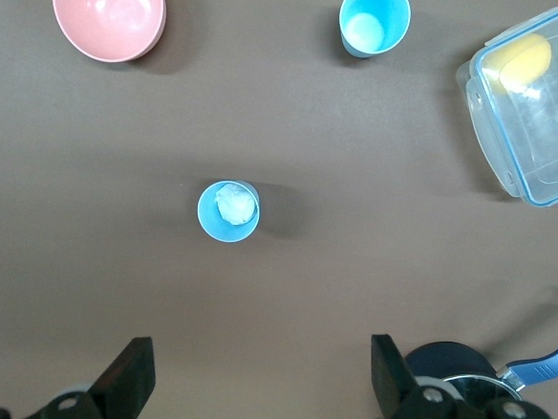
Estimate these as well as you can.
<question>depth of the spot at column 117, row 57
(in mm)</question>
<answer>470mm.</answer>
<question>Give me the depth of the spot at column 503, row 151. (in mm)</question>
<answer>427mm.</answer>
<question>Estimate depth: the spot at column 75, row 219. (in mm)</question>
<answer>557mm.</answer>
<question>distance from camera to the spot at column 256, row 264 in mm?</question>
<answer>551mm.</answer>
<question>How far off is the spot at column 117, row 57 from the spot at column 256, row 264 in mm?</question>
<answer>334mm.</answer>
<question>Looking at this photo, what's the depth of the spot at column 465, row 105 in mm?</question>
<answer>483mm.</answer>
